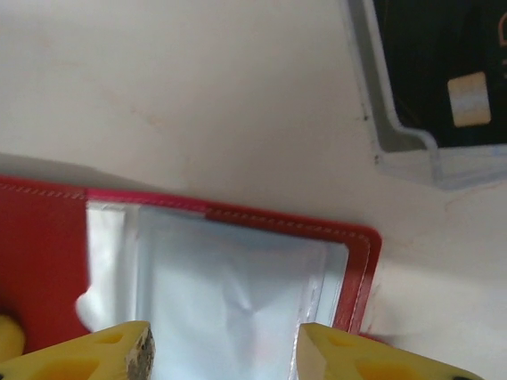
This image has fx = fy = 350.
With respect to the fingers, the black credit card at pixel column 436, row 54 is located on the right.
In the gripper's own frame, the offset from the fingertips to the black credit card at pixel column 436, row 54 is 49 mm right, 69 mm up and 21 mm forward.
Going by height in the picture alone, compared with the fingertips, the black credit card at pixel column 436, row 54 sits higher.
